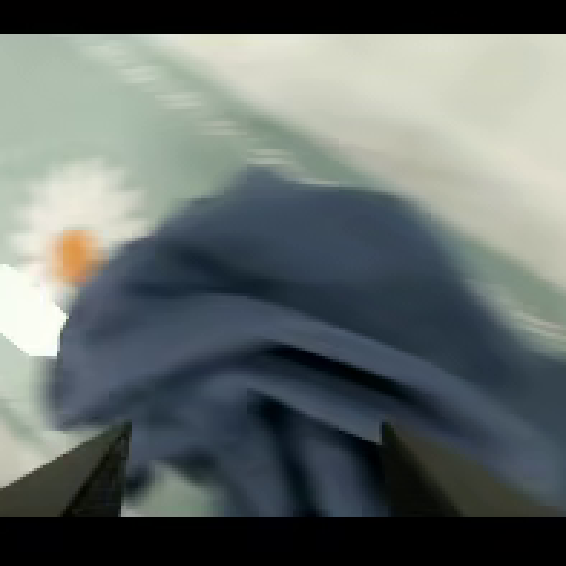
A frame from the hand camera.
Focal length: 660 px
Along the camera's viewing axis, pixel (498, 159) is 32.6cm out.
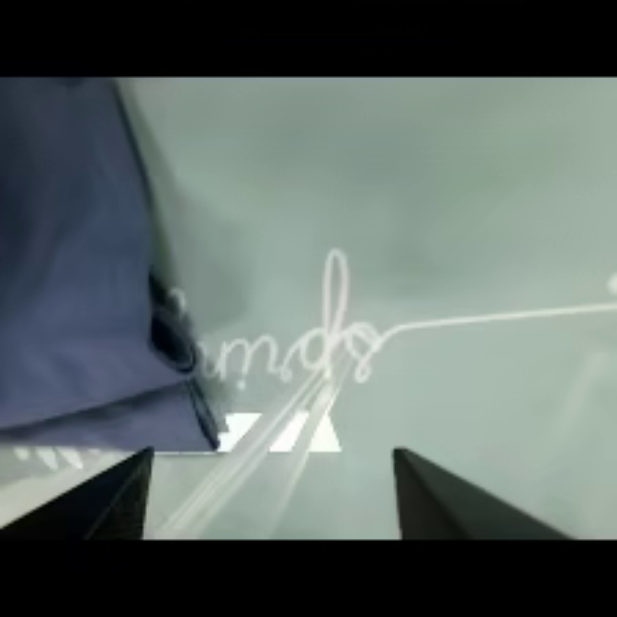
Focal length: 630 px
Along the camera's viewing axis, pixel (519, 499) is 22.8cm out.
